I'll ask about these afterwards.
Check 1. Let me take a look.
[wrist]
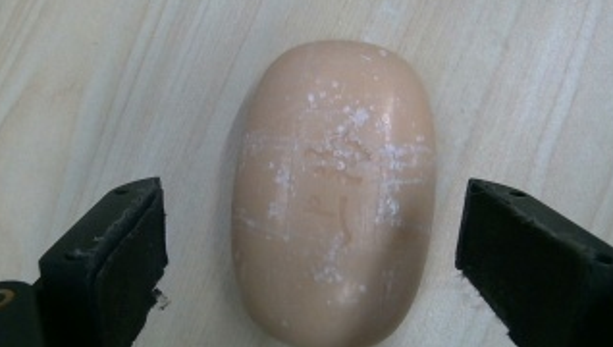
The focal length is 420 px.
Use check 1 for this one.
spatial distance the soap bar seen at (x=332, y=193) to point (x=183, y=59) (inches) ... 3.0
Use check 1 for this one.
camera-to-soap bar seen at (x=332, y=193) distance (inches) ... 4.5
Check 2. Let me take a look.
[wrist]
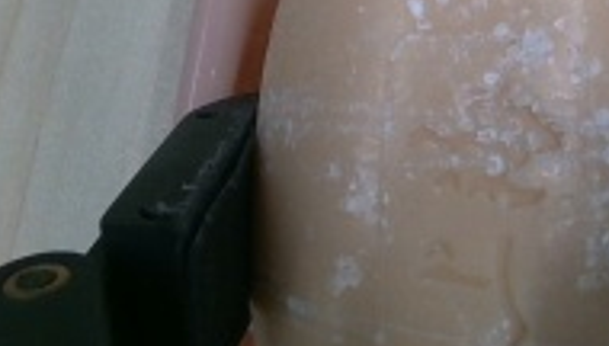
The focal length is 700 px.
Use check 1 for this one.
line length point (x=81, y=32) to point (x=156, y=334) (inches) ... 4.4
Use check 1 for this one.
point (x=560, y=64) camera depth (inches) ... 5.7
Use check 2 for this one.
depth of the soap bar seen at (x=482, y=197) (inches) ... 2.9
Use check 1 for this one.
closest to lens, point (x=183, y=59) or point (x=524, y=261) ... point (x=524, y=261)
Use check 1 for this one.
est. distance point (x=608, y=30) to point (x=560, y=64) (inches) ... 0.8
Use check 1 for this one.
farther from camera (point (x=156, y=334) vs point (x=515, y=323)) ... point (x=156, y=334)
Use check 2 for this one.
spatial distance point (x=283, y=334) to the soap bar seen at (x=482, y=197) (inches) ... 1.1
